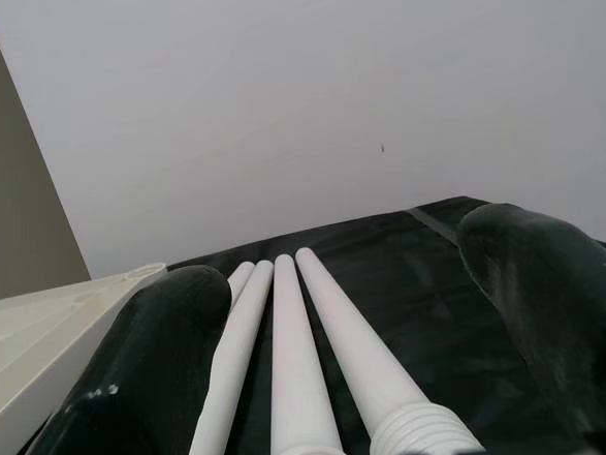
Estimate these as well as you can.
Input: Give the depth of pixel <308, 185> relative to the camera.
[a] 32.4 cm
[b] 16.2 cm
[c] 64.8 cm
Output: c
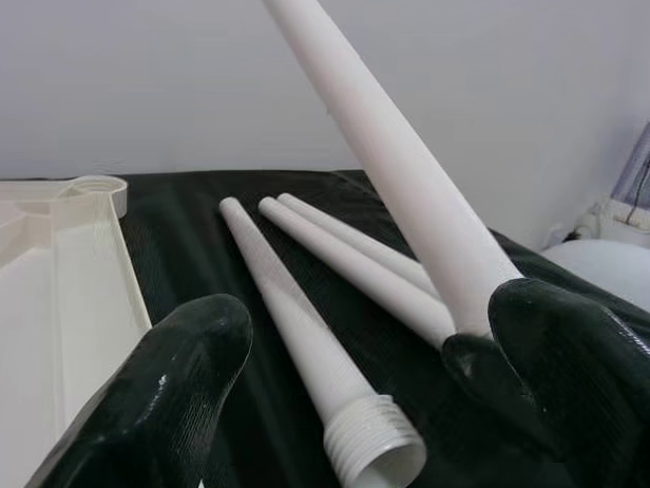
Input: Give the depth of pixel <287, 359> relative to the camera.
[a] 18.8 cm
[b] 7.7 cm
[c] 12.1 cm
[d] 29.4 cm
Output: d
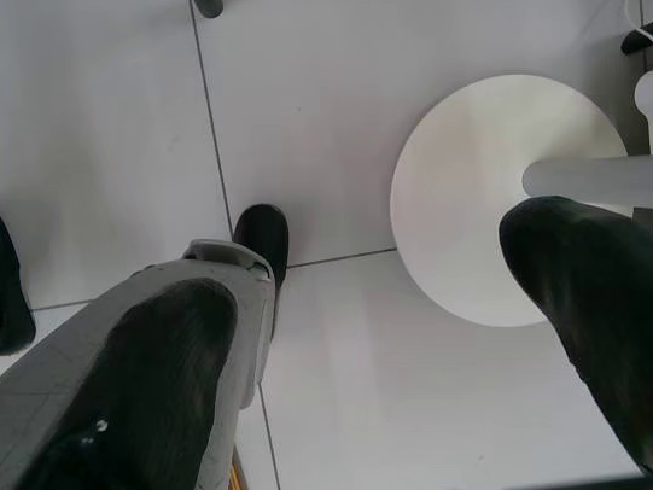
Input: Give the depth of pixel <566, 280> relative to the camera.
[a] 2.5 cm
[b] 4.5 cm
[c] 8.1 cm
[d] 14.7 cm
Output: c
